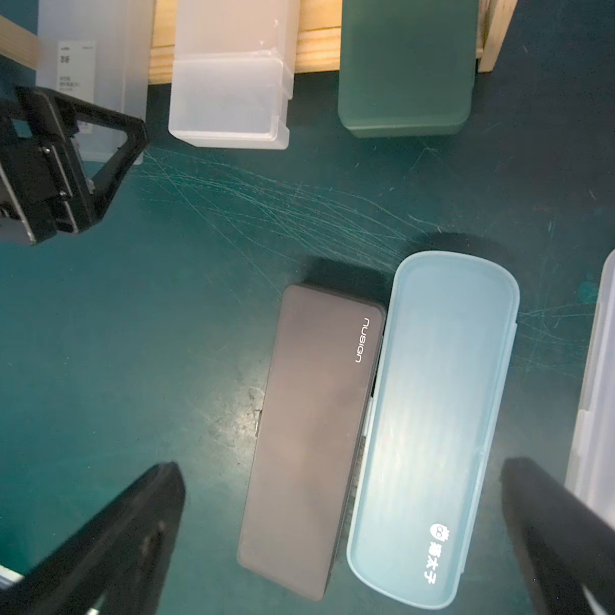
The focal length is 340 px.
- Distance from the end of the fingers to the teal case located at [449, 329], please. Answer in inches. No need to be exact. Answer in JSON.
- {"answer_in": 5}
